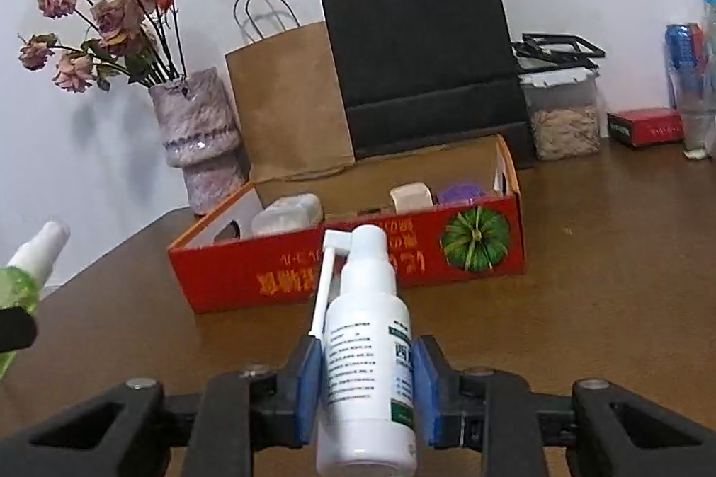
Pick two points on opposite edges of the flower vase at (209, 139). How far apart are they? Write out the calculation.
Actual size ~ 13.0 cm
Edge pixels: (166, 152), (239, 131)
Size in the image = sqrt((239 - 166)**2 + (152 - 131)**2) = 76 px
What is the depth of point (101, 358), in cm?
45.3
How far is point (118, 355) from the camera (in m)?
0.45
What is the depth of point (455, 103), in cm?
70.9
